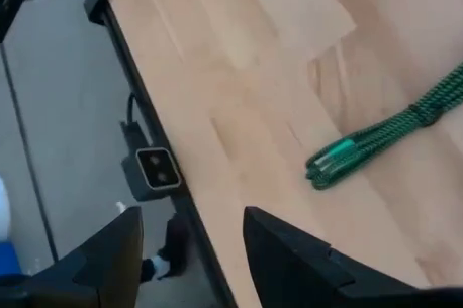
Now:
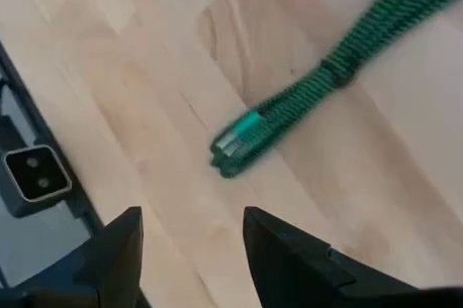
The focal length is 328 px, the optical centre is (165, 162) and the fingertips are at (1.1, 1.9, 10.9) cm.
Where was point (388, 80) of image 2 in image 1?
out of view
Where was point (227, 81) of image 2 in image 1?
[327, 114]
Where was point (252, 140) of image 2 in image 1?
[341, 162]
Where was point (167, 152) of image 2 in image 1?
[267, 165]
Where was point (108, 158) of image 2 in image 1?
[214, 164]
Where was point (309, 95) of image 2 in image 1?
[397, 130]
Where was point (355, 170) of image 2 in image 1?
[433, 194]
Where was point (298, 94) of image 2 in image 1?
[387, 128]
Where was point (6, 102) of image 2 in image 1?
[135, 112]
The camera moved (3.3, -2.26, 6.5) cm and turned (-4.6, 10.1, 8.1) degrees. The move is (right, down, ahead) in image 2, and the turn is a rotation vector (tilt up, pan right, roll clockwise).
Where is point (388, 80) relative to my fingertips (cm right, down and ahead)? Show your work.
Same point in image 1: out of view, so can't triangulate
Estimated depth ≈ 15.3 cm
Right of the camera = (x − centre x) × depth ÷ focal length = (388 − 165) × 15.3 ÷ 328 = 10.4 cm
Down from the camera = (y − centre y) × depth ÷ focal length = (80 − 162) × 15.3 ÷ 328 = -3.8 cm
Offset = (right, down, depth) − fingertips = (10.4, -3.8, 15.3) − (1.1, 1.9, 10.9) = (9.3, -5.7, 4.4) cm
Would the fingertips close on that exact spot? no
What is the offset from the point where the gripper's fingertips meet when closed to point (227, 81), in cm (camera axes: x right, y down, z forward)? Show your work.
Same point in image 1: (327, 114)
Lens distortion: small
With the camera's turn undone = (327, 114) rotated by (4.6, -10.1, -8.1) degrees = (253, 73)
Disparity in x = 253 − 227 = 26 px
Pixels from centre = 253 − 165 = 88 px
Depth = (focal length × move right − pixels from centre × move ahead) ÷ disparity = (328 × 3.3 − 88 × 6.5) ÷ 26 = (1082.4 − 572) ÷ 26 = 510.4 ÷ 26 = 19.6 cm
Right of the camera = (x − centre x) × depth ÷ focal length = (227 − 165) × 19.6 ÷ 328 = 3.7 cm
Down from the camera = (y − centre y) × depth ÷ focal length = (81 − 162) × 19.6 ÷ 328 = -4.8 cm
Offset = (right, down, depth) − fingertips = (3.7, -4.8, 19.6) − (1.1, 1.9, 10.9) = (2.6, -6.7, 8.7) cm
Would the fingertips close on that exact spot? no
